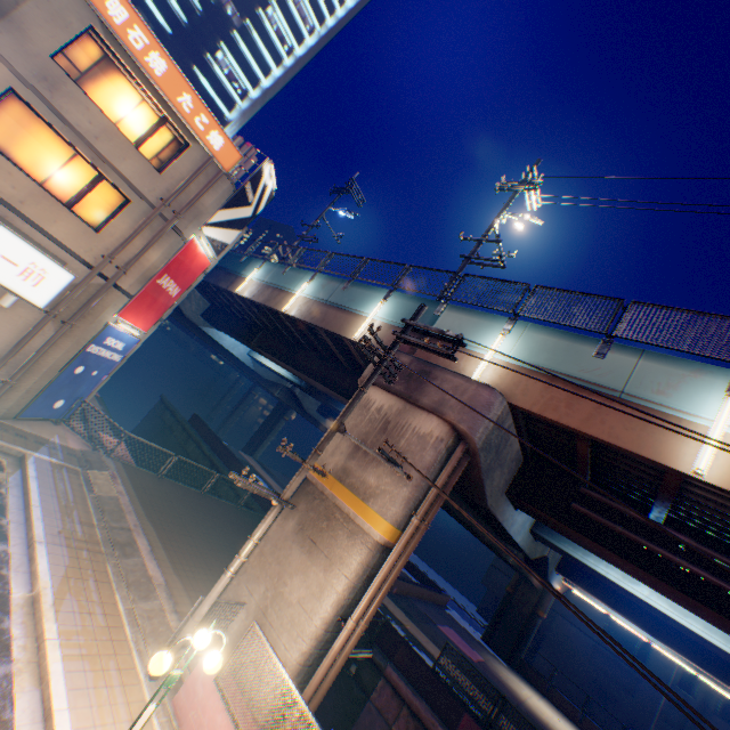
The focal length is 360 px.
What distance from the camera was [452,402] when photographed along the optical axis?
941cm

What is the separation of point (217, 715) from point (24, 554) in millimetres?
5641

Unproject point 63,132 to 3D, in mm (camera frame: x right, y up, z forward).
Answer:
(-9131, 7025, 11047)

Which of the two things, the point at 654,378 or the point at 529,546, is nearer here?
the point at 654,378

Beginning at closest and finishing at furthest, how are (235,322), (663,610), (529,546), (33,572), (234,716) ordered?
(234,716) → (33,572) → (663,610) → (529,546) → (235,322)

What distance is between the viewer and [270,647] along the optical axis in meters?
6.57

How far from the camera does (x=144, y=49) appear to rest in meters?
11.6

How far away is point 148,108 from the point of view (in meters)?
12.7

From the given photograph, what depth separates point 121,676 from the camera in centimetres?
691

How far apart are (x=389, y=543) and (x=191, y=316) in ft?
84.8

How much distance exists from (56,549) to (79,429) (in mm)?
8631

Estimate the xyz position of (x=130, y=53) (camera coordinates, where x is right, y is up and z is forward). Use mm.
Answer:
(-7315, 9735, 11391)

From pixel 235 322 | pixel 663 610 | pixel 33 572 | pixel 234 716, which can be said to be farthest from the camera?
pixel 235 322

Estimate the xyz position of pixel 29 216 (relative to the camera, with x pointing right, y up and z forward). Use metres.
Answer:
(-10.22, 4.53, 11.10)

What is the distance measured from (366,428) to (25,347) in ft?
37.9

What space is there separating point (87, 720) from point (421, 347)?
9035mm

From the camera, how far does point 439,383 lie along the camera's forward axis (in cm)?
990

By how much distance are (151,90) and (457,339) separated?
13130 millimetres

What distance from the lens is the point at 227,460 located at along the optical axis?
85.6 ft

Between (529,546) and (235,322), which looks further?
(235,322)

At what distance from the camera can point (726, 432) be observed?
716cm

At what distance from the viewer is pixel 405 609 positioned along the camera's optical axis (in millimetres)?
23625

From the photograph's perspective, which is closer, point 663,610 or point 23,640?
point 23,640
